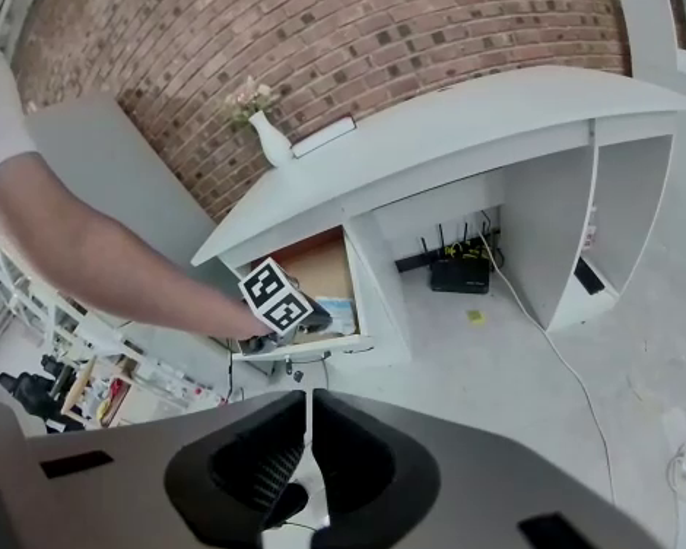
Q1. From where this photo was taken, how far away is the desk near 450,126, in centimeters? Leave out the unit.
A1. 34.0

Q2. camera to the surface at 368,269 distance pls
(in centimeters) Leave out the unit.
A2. 51.0

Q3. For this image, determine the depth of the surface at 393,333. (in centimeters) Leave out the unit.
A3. 70.6

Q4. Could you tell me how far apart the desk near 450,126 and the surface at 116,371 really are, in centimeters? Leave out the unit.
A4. 174.7

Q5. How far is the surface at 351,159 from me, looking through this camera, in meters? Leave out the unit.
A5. 0.427

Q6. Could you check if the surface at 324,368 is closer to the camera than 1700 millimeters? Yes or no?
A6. yes

